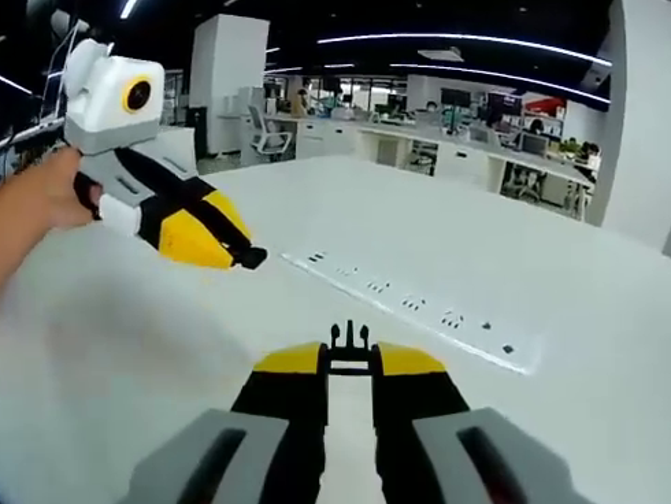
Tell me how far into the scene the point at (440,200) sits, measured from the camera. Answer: 0.58 m
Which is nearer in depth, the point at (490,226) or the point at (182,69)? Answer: the point at (490,226)
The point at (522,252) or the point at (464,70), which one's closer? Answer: the point at (522,252)
